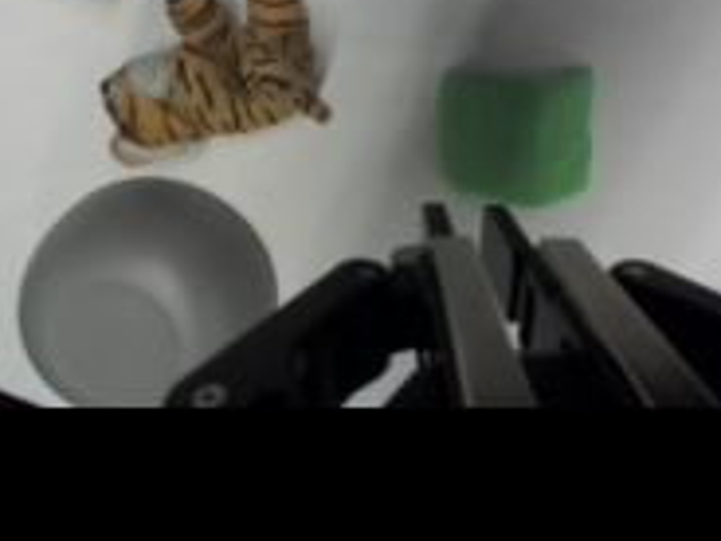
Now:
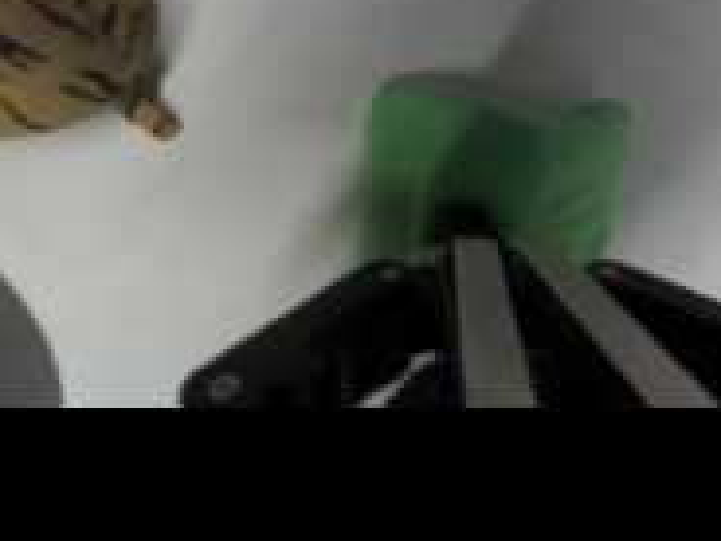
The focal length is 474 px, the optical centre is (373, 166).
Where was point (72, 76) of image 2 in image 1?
[299, 93]
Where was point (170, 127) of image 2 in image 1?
[327, 116]
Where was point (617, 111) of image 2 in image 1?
[584, 71]
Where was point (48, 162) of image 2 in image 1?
[261, 144]
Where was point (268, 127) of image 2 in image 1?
[380, 108]
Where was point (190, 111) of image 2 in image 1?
[336, 105]
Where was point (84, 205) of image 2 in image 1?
[282, 166]
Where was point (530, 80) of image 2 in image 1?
[532, 58]
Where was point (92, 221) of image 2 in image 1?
[287, 175]
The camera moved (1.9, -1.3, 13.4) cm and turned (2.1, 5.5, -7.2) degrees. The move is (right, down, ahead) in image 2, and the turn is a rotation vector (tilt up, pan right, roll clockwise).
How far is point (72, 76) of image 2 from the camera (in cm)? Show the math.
Same point in image 1: (299, 93)
Lens distortion: small
With the camera's turn undone = (299, 93) rotated by (-2.1, -5.5, 7.2) degrees = (261, 98)
Shift in x = 261 - 72 = 189 px
Pixels from centre = 261 - 373 = -112 px
Depth = (focal length * move right - pixels from centre * move ahead) / shift = (474 * 1.9 - (-112) * 13.4) / 189 = (900.6 - (-1500.8)) / 189 = 2401.4 / 189 = 12.7 cm
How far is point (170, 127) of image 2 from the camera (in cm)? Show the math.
Same point in image 1: (327, 116)
Lens distortion: small
With the camera's turn undone = (327, 116) rotated by (-2.1, -5.5, 7.2) degrees = (287, 125)
Shift in x = 287 - 170 = 117 px
Pixels from centre = 287 - 373 = -86 px
Depth = (focal length * move right - pixels from centre * move ahead) / shift = (474 * 1.9 - (-86) * 13.4) / 117 = (900.6 - (-1152.4)) / 117 = 2053 / 117 = 17.5 cm
